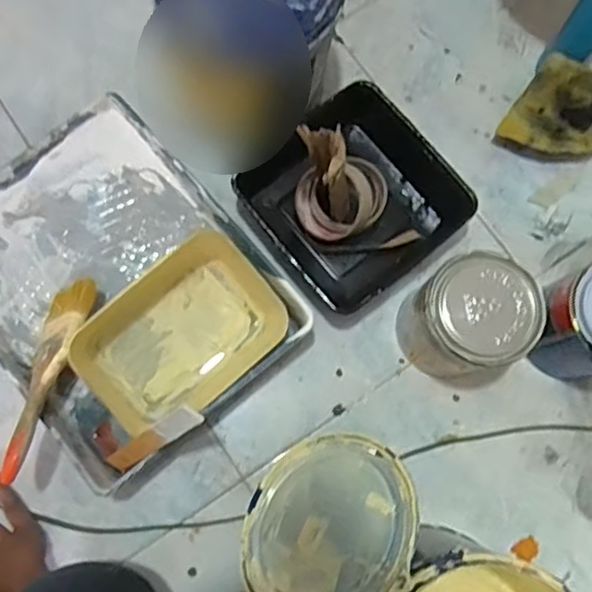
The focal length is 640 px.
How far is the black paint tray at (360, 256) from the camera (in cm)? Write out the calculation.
Edges: (286, 261), (427, 140)
Real size ≈ 20.5 cm
Apparent size = √((427 - 286)² + (261 - 140)²) = 186 px
Depth = focal length × real size / apparent size = 640 × 20.5 / 186 = 70.5 cm
